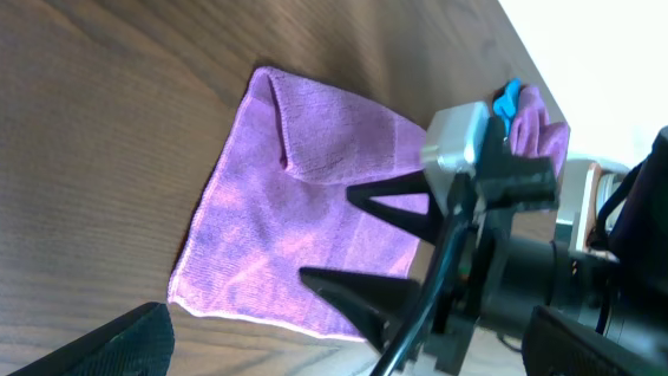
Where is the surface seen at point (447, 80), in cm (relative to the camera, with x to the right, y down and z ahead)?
(15.1, -14.2, 50.4)

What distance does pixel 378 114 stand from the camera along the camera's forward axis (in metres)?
0.399

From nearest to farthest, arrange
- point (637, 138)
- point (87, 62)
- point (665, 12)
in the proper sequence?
point (87, 62), point (665, 12), point (637, 138)

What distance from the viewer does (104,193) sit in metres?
0.229

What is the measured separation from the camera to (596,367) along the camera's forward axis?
0.220ft

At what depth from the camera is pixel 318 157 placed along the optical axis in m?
0.346

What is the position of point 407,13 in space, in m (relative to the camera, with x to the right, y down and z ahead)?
(0.083, -0.195, 0.425)

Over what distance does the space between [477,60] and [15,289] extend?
1.880ft

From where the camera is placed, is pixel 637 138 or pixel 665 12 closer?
pixel 665 12

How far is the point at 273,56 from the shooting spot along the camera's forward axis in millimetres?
305

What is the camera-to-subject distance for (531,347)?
9.0 centimetres

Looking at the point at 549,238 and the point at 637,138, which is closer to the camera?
the point at 549,238

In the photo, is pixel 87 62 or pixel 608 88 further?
pixel 608 88

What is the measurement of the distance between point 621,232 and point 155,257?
0.265m

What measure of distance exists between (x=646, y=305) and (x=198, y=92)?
280 mm

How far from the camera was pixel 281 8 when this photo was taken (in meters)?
0.306

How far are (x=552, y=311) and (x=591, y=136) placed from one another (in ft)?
3.885

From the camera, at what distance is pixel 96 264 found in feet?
0.753

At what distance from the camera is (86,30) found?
0.704 ft

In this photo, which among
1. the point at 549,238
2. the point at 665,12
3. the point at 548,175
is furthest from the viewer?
the point at 549,238

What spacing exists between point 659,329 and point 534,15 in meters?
0.626

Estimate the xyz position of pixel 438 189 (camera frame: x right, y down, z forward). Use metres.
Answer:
(0.048, 0.001, 0.176)

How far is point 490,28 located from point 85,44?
0.554m
